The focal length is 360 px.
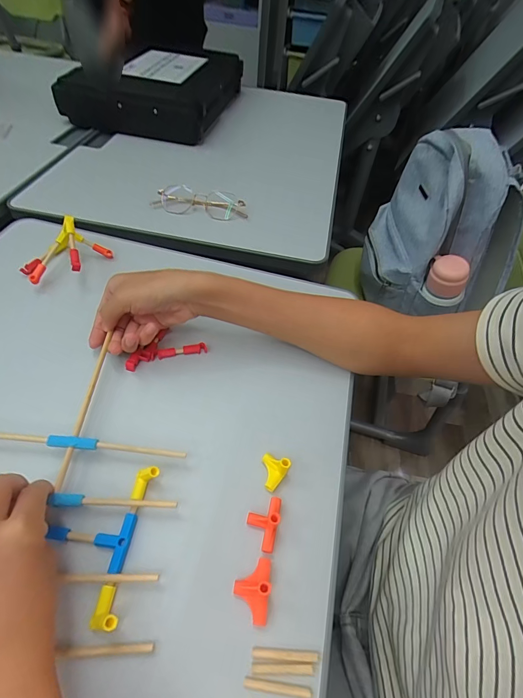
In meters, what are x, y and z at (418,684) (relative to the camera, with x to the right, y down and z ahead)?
(0.123, 0.264, 0.280)

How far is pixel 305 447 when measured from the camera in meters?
0.35

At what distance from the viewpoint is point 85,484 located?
313mm

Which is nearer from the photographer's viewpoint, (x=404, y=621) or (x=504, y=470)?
(x=504, y=470)

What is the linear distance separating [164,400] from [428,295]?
0.57m

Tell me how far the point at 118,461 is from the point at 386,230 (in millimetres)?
752

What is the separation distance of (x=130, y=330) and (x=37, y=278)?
15.6cm

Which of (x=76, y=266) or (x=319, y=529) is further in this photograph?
(x=76, y=266)

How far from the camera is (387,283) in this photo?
767mm

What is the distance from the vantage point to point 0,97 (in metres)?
0.91

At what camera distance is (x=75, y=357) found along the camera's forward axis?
397 mm

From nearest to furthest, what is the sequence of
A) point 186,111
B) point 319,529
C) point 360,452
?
point 319,529, point 186,111, point 360,452

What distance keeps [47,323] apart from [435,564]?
473mm

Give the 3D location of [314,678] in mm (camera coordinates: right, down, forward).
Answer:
(36, 224, 243)

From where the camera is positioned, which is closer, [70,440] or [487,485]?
[487,485]

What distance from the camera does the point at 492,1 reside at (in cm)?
119.8

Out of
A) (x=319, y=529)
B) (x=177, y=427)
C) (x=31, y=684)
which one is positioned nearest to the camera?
(x=31, y=684)

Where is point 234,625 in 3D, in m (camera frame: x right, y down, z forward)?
(-0.020, 0.199, 0.258)

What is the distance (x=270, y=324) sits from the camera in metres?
0.38

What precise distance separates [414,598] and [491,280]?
23.70 inches

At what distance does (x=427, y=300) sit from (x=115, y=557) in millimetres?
678

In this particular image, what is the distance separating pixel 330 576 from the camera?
285mm

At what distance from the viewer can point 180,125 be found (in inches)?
29.64
